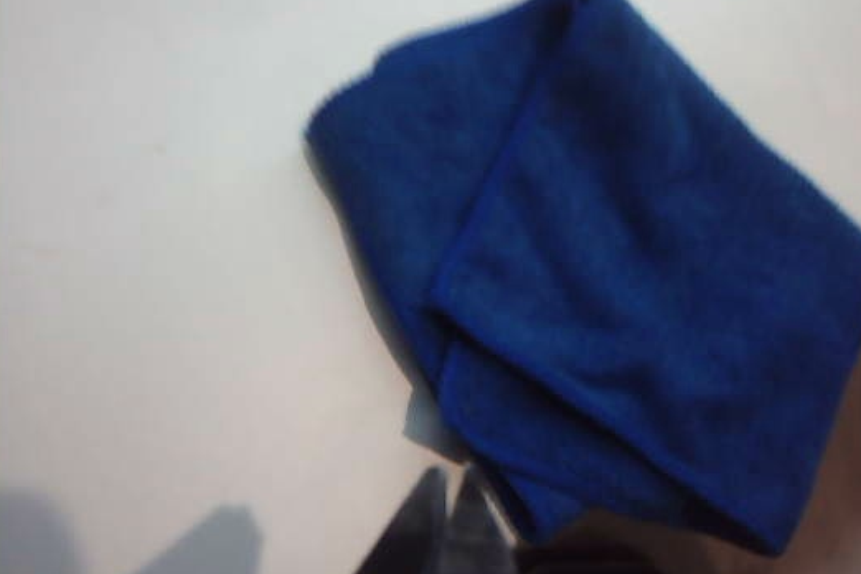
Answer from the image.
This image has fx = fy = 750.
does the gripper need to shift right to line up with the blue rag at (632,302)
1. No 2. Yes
2
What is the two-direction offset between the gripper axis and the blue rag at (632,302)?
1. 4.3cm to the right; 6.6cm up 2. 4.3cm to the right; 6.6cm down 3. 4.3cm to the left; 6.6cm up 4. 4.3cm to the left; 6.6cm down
2
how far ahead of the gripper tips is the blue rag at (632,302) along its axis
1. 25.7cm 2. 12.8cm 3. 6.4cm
2
